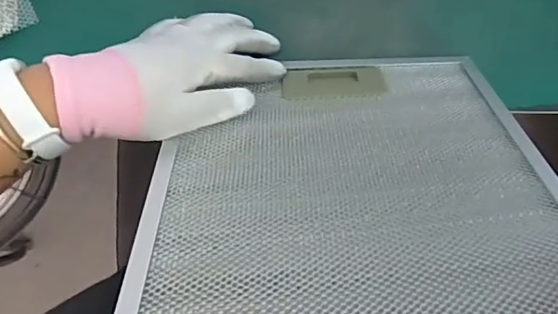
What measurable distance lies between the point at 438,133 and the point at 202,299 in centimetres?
19.3

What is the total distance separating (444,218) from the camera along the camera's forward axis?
0.914ft

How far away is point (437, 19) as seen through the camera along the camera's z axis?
1.417ft

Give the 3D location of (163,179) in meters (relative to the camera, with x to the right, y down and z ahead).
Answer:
(-0.071, 0.014, 0.327)

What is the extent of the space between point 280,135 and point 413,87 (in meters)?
0.122

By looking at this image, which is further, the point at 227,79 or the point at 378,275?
the point at 227,79

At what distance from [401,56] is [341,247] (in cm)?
23.3

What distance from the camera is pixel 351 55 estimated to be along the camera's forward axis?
443 millimetres

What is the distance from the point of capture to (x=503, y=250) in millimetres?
253

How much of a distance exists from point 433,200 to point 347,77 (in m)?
0.158

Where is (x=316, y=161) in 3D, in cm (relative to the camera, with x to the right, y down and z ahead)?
(2.7, 0.3, 33.3)

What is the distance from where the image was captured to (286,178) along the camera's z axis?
32.5 centimetres

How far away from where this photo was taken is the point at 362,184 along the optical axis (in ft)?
1.019

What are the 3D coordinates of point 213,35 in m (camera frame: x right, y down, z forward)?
(-0.050, -0.096, 0.388)

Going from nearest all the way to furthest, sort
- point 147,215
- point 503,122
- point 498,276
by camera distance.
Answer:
point 498,276 → point 147,215 → point 503,122

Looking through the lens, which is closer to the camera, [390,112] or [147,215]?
[147,215]

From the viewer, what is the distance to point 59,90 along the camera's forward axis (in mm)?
320

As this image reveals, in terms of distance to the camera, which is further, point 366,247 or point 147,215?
point 147,215

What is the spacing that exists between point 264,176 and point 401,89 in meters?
0.143

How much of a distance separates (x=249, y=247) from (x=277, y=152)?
81 millimetres

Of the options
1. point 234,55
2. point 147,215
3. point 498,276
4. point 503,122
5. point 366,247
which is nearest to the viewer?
point 498,276

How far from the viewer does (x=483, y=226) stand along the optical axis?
10.57 inches

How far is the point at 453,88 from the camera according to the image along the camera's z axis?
0.384m
